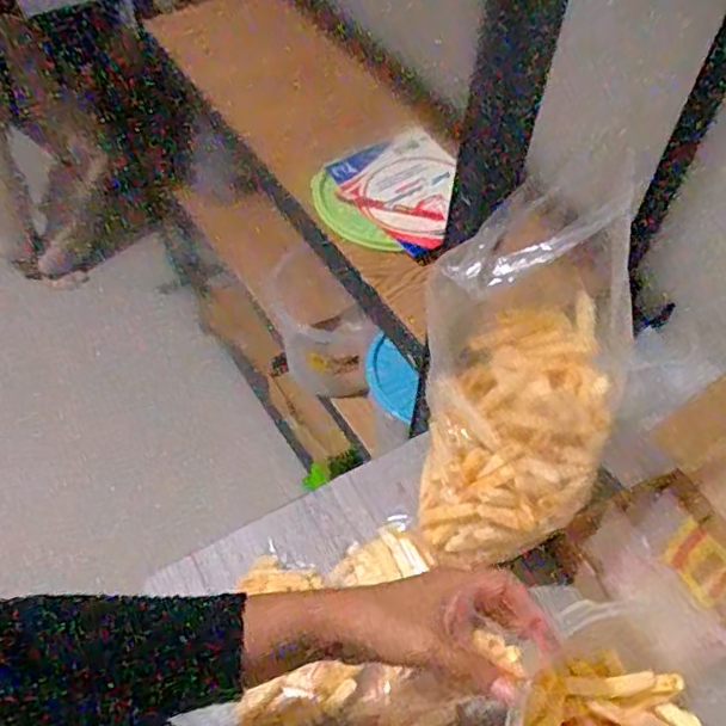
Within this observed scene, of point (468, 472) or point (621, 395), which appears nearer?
point (468, 472)

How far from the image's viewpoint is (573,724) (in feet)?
1.73

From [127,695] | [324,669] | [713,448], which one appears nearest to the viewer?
[127,695]

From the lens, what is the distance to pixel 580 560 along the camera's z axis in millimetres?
668

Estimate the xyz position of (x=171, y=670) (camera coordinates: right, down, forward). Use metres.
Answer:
(-0.118, 0.190, 0.421)

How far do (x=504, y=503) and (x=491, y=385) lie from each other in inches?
4.66

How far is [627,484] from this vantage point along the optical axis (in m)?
0.76

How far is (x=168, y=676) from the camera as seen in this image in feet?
1.38

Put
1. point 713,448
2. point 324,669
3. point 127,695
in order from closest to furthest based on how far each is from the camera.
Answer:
point 127,695
point 324,669
point 713,448

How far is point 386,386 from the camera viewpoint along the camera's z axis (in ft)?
3.37

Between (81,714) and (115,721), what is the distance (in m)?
0.02

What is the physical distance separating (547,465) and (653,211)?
0.33m

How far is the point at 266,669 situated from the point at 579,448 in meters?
0.33

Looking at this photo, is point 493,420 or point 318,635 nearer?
point 318,635

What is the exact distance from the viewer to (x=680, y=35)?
0.58 meters

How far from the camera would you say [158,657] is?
1.374 ft

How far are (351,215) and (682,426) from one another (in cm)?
47.7

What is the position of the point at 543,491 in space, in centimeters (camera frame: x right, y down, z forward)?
(16.2, 11.5, 61.1)

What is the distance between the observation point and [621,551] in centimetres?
69.5

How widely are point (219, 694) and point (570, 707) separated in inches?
10.82

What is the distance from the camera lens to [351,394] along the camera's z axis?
1.18 meters

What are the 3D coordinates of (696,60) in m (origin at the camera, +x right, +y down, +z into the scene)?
(0.302, -0.274, 0.618)
